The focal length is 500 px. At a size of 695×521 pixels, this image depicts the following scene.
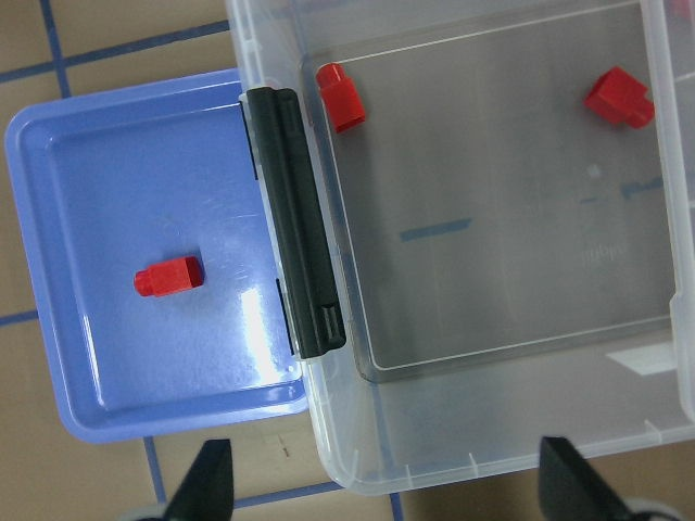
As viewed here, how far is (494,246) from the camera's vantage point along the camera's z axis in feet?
1.632

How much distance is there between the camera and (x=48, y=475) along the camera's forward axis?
1.708 ft

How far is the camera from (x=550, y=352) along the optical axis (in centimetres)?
50.2

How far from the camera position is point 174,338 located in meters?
0.510

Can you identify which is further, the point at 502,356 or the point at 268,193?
the point at 502,356

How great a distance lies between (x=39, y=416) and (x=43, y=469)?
0.057 m

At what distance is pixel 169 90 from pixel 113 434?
1.115ft

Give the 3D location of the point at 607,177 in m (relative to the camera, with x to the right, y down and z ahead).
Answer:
(0.249, -0.081, 0.490)

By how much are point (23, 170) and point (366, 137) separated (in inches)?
13.21

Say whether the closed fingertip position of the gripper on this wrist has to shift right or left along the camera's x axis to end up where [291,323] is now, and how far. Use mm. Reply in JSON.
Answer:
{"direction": "left", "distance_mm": 52}

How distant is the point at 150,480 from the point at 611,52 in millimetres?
628

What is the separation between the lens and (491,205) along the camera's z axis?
0.495 metres

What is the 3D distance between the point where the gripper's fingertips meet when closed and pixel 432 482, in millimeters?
201

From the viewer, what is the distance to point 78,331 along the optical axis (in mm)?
508

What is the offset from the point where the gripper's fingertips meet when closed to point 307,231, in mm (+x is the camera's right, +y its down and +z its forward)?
(-41, -77, 171)

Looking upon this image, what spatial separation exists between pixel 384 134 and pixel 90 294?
1.109 ft

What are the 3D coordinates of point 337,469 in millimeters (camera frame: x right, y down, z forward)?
(-10, 140, 336)

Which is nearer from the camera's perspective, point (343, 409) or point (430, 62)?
point (343, 409)

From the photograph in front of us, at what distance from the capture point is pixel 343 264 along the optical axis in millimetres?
499

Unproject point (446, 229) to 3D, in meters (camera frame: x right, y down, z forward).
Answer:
(0.094, -0.030, 0.497)

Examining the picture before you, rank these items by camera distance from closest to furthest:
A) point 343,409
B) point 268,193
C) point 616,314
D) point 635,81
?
point 268,193, point 343,409, point 635,81, point 616,314

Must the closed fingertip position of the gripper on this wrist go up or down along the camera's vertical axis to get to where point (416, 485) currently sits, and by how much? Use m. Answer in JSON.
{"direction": "down", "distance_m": 0.093}

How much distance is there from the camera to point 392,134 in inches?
19.38

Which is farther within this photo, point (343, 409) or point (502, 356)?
point (502, 356)

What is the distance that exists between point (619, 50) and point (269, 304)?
16.56 inches

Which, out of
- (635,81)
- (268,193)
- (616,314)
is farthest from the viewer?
(616,314)

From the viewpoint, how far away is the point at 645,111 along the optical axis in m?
0.465
